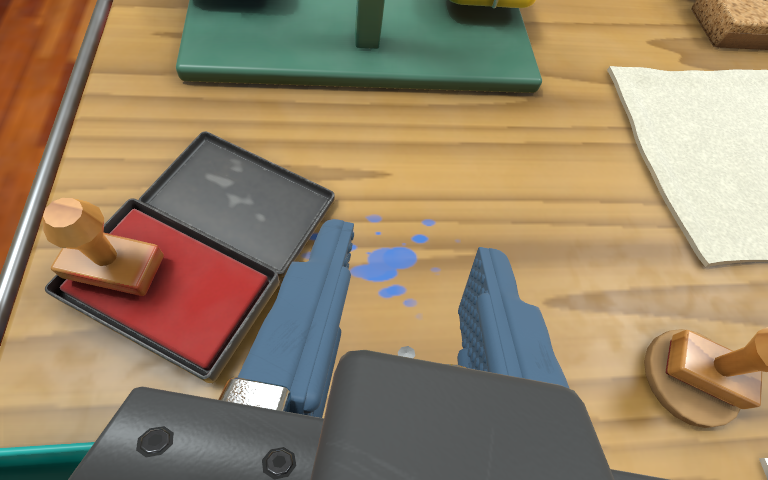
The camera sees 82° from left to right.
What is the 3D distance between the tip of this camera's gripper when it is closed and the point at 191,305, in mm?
158

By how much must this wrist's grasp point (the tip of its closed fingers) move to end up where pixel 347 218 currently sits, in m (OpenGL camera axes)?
(-0.034, 0.025, -0.153)

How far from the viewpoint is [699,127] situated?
15.27 inches

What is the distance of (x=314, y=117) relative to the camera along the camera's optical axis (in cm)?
35.0

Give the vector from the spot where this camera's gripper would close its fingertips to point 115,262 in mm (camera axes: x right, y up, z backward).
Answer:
(-157, -3, -86)

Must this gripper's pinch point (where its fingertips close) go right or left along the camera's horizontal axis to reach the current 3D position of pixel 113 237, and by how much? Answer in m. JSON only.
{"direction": "left", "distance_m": 0.162}

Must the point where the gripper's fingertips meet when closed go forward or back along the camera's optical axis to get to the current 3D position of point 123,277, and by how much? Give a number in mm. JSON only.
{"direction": "forward", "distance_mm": 83}

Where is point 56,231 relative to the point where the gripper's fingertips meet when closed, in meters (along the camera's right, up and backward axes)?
(-0.157, 0.014, -0.043)

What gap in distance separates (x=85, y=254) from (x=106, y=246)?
10mm

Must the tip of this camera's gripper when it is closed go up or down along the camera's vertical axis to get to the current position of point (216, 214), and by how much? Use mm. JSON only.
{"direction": "up", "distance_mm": 27}

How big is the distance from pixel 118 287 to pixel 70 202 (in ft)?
0.189

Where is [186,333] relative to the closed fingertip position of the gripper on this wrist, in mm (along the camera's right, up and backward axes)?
(-120, -43, -91)

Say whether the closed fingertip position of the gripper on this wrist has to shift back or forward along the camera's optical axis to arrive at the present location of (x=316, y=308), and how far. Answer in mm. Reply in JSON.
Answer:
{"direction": "back", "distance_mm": 49}

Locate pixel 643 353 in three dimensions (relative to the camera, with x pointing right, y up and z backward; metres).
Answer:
(0.169, -0.074, -0.288)

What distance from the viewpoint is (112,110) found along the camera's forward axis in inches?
13.06

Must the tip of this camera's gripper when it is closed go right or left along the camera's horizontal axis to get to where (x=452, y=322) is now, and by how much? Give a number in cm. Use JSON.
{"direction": "right", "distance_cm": 3.5}

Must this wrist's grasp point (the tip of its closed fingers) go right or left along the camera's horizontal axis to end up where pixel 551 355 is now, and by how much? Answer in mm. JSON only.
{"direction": "right", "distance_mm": 32}

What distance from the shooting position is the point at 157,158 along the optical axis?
31.7cm

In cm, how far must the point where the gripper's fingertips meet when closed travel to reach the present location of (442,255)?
15.1
